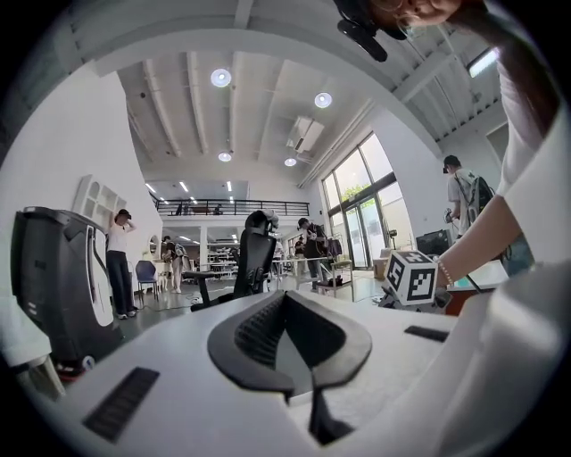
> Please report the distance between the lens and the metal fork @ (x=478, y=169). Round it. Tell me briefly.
I don't see any metal fork in this image.
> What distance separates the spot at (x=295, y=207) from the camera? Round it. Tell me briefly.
The spot at (x=295, y=207) appears at a camera distance of 697 cm.
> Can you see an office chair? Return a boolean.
True
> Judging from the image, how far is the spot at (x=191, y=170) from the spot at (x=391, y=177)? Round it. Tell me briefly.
A string stretched from the spot at (x=191, y=170) to the spot at (x=391, y=177) would measure 813 cm.
